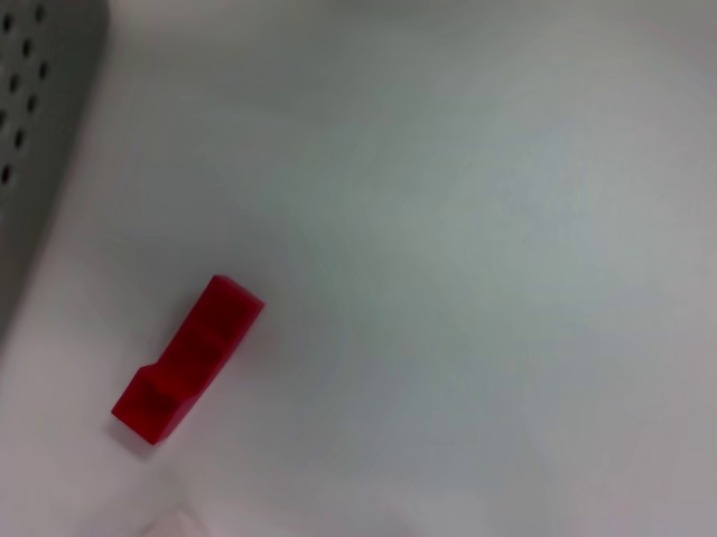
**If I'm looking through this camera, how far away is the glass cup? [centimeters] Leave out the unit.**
Not visible

**Let me know the depth of the red block. [centimeters] Leave out the unit.**
19.4

